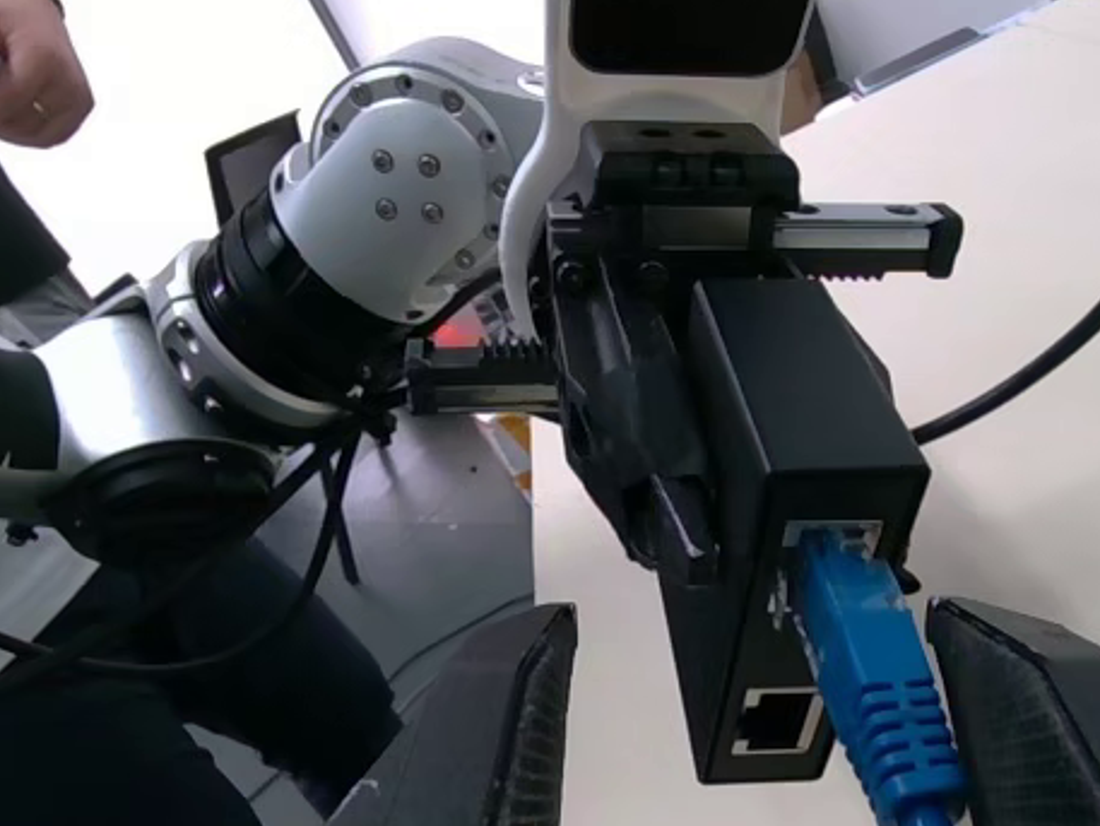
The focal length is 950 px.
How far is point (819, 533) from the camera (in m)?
0.107
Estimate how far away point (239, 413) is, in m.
0.281
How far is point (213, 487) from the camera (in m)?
0.282
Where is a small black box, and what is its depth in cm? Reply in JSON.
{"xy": [809, 444], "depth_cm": 10.6}
